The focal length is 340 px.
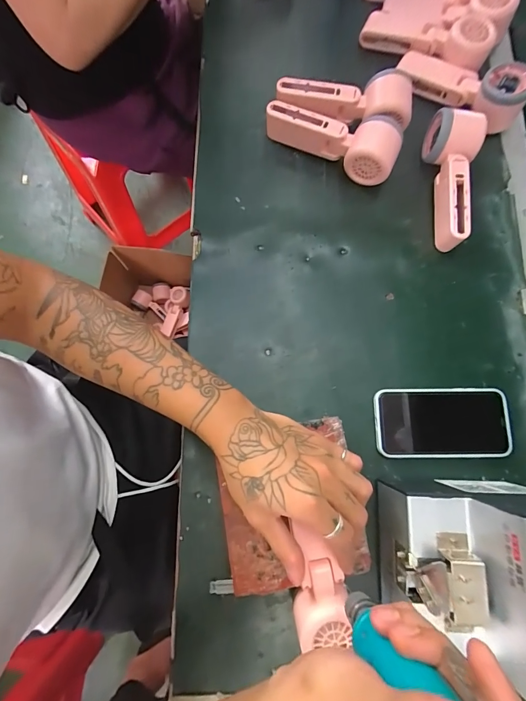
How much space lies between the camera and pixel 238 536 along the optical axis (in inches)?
12.86

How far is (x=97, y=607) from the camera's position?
0.466 m

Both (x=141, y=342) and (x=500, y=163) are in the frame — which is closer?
(x=141, y=342)

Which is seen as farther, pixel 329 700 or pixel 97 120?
pixel 97 120

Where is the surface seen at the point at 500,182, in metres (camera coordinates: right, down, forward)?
(0.298, -0.211, 0.431)

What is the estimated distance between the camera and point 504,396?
15.27 inches

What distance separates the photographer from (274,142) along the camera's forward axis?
0.454 meters

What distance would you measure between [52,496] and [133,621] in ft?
0.883

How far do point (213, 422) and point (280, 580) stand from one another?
0.535 ft

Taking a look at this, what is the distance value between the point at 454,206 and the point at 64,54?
55.5cm

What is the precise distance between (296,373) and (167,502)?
296mm

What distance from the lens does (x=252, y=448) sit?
292 mm

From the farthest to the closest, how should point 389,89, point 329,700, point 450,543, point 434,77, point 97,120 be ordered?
1. point 97,120
2. point 434,77
3. point 389,89
4. point 450,543
5. point 329,700

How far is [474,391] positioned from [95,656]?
47.53 inches

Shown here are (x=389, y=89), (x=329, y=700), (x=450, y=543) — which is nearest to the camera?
(x=329, y=700)

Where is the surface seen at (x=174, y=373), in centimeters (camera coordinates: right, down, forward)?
(-8.2, 2.1, 31.9)

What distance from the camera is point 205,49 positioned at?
0.538 metres

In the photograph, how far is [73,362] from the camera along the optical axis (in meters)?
0.330

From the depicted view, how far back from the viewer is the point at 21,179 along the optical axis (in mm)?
1231

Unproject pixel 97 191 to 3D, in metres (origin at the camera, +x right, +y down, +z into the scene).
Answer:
(-0.410, -0.396, 0.854)

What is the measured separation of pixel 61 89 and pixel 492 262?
688mm

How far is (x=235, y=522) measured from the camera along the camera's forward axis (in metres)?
0.329

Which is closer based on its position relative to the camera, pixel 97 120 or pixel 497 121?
pixel 497 121
